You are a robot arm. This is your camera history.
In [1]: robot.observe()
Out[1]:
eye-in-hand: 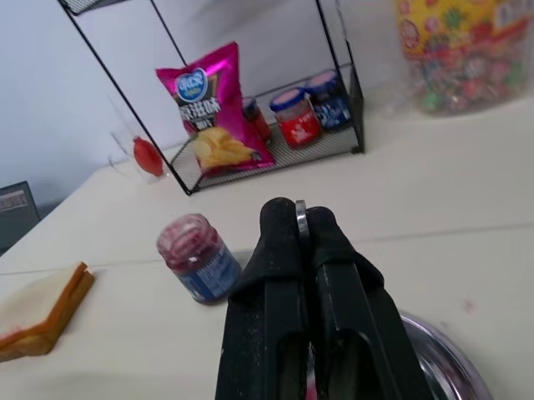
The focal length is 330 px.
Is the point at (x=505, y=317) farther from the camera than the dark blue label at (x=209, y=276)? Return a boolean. false
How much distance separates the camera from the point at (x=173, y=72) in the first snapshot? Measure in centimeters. 48.3 centimetres
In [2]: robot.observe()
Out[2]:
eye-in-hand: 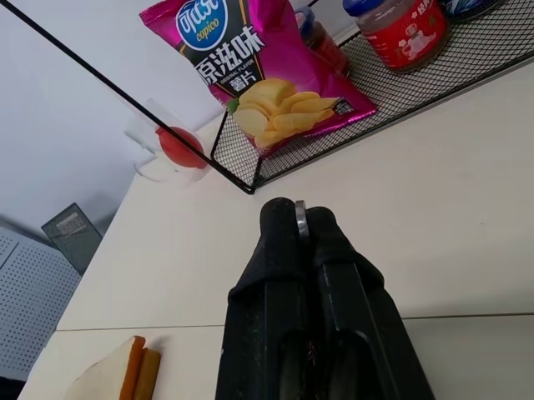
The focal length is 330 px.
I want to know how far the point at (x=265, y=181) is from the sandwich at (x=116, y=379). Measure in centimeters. 24.1 centimetres
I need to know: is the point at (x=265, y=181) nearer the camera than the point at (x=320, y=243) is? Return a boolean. false
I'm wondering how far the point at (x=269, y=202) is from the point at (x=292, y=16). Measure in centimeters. 22.5 centimetres
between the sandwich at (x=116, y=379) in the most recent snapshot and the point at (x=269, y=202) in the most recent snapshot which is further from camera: the sandwich at (x=116, y=379) in the most recent snapshot
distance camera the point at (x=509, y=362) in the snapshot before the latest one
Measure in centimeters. 18.7 centimetres
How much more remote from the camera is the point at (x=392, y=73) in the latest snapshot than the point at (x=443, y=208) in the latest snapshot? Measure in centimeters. 10.3 centimetres
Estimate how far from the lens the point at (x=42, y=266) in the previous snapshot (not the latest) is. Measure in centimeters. 59.5 centimetres
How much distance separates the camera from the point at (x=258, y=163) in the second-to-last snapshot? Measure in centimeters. 51.8 centimetres
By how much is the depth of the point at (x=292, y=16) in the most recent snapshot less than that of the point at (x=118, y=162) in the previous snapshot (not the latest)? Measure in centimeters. 64.2 centimetres
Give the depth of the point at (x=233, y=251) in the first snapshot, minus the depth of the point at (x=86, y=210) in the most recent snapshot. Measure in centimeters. -66.3 centimetres
